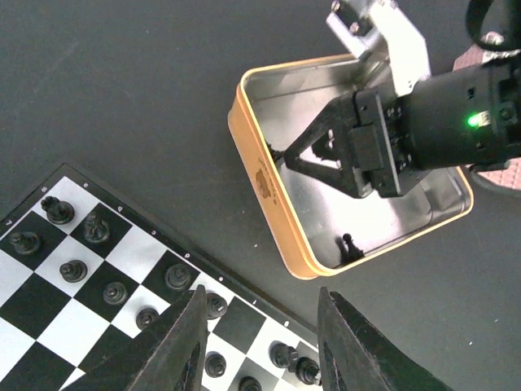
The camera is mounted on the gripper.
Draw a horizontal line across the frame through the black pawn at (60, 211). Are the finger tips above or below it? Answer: Below.
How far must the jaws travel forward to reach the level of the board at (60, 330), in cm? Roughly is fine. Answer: About 8 centimeters.
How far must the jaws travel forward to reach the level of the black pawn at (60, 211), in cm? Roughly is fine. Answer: About 12 centimeters.
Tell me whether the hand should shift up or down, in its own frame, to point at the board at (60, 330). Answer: Down.
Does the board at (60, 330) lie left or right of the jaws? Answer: Left.
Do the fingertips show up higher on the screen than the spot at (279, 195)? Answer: No.
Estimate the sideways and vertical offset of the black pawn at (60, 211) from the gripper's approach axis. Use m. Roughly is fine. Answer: 0.14 meters left / 0.03 meters down.
